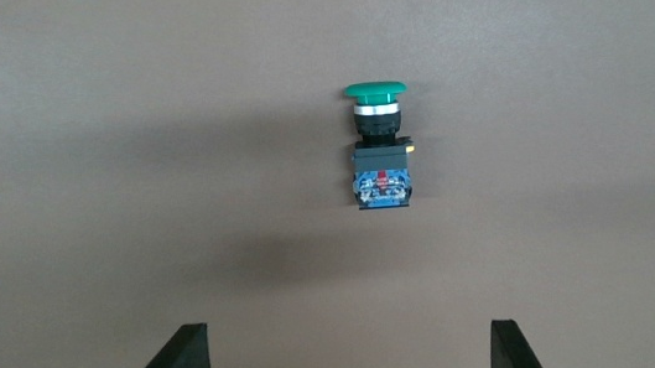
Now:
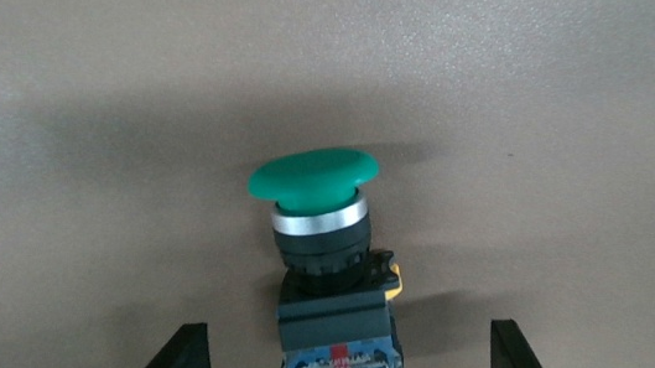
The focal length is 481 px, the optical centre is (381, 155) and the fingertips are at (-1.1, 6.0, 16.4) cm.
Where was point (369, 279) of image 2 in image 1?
[398, 142]
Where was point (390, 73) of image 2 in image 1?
[415, 46]
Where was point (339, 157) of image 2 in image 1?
[387, 84]
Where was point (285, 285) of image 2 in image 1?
[357, 143]
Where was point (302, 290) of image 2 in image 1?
[366, 143]
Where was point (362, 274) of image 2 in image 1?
[394, 140]
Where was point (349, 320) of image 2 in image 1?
[388, 159]
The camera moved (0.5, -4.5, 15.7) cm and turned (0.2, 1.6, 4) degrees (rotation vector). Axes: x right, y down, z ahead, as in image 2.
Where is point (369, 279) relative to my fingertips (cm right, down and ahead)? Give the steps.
Same point in image 1: (398, 142)
Lens distortion: small
With the camera's turn undone = (398, 142) rotated by (-0.2, -1.6, -4) degrees = (384, 143)
Disparity in y = 143 - 279 = -136 px
Pixels from centre = 143 - 155 = -12 px
Depth = (focal length × move down - pixels from centre × move ahead) / disparity = (481 × (-4.5) - (-12) × 15.7) / (-136) = (-2164.5 - (-188.4)) / (-136) = -1976.1 / (-136) = 14.5 cm
Right of the camera = (x - centre x) × depth / focal length = (369 - 381) × 14.5 / 481 = -0.4 cm
Down from the camera = (y - centre y) × depth / focal length = (279 - 155) × 14.5 / 481 = 3.7 cm
Offset = (right, down, depth) - fingertips = (-0.4, 3.7, 14.5) - (-1.1, 6.0, 16.4) = (0.7, -2.3, -1.9) cm
Is that point where the fingertips would close? no
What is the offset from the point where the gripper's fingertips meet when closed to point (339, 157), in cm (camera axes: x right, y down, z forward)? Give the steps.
Same point in image 1: (387, 84)
Lens distortion: small
With the camera's turn undone = (387, 84) rotated by (-0.2, -1.6, -4) degrees = (369, 86)
Disparity in y = 86 - 157 = -71 px
Pixels from centre = 86 - 155 = -69 px
Depth = (focal length × move down - pixels from centre × move ahead) / disparity = (481 × (-4.5) - (-69) × 15.7) / (-71) = (-2164.5 - (-1083.3)) / (-71) = -1081.2 / (-71) = 15.2 cm
Right of the camera = (x - centre x) × depth / focal length = (339 - 381) × 15.2 / 481 = -1.3 cm
Down from the camera = (y - centre y) × depth / focal length = (157 - 155) × 15.2 / 481 = 0.1 cm
Offset = (right, down, depth) - fingertips = (-1.3, 0.1, 15.2) - (-1.1, 6.0, 16.4) = (-0.2, -5.9, -1.2) cm
Is that point where the fingertips would close? no
